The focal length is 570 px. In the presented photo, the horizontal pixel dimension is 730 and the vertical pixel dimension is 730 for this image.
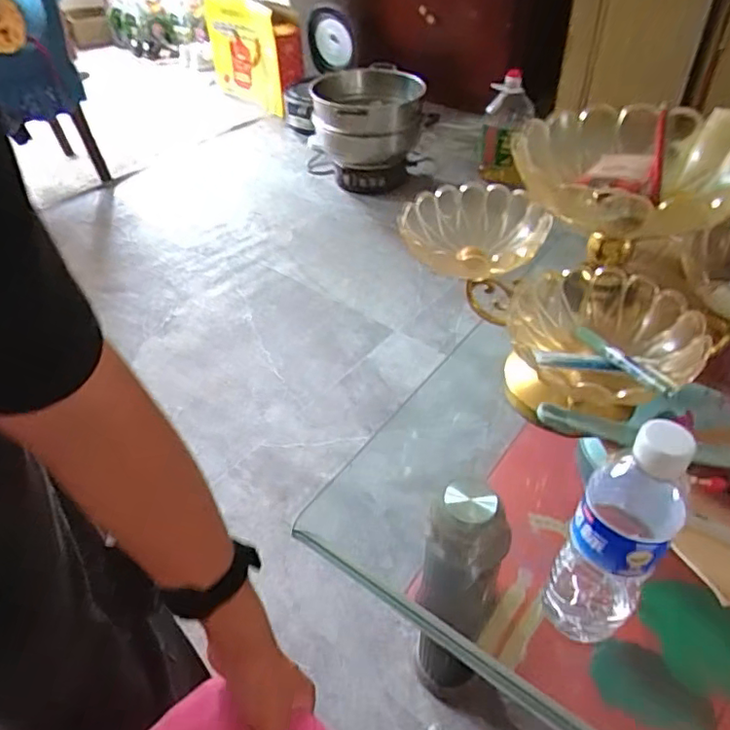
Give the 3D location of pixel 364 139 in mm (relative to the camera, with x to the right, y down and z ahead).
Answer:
(-1, -645, 1634)

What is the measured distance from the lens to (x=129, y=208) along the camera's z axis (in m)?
1.76

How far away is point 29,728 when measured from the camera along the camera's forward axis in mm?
448

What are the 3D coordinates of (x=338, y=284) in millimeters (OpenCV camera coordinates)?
(-70, -211, 1498)

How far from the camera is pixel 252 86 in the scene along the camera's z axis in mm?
2156

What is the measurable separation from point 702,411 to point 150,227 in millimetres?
1566

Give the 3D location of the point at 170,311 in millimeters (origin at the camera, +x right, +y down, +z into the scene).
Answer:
(-490, -134, 1442)

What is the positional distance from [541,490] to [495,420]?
0.36m

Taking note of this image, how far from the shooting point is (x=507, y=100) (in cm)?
160.5

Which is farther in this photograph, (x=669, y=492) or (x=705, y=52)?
(x=705, y=52)

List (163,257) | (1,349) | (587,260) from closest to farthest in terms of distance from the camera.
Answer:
(1,349) → (587,260) → (163,257)

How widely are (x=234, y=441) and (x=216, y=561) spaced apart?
2.687 feet

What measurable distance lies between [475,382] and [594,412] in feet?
2.31

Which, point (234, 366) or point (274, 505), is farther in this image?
point (234, 366)

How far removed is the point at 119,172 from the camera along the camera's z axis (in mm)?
2052

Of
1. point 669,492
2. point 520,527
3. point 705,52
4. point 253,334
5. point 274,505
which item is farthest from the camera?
point 705,52

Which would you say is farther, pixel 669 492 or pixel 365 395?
pixel 365 395

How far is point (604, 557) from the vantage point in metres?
0.38

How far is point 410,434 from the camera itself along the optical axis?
113.8 cm

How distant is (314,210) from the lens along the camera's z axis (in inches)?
68.38

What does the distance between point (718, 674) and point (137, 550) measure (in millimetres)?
645

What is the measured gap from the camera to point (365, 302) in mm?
1453

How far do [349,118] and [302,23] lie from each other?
28.14 inches
